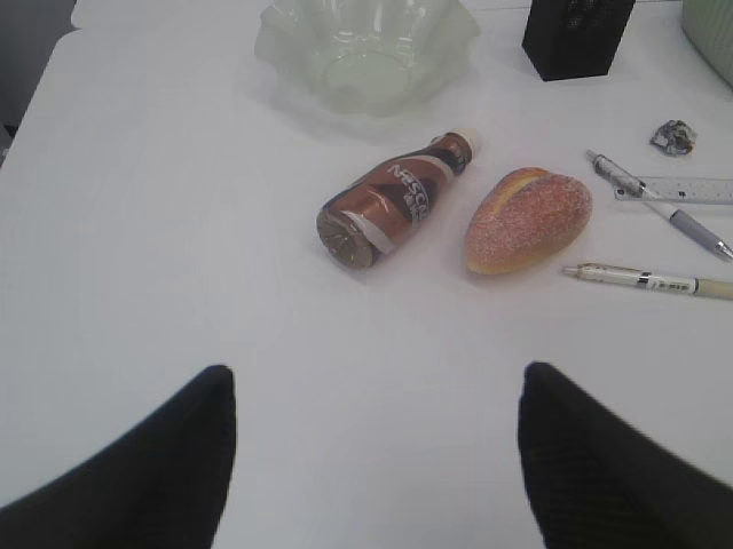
Input: Quick one: the bread at (528, 221) nearer the lens than the plate at (368, 52)? Return a boolean.
Output: True
Input: nearer the camera? the spot at (660, 431) or the spot at (636, 288)
Output: The spot at (660, 431)
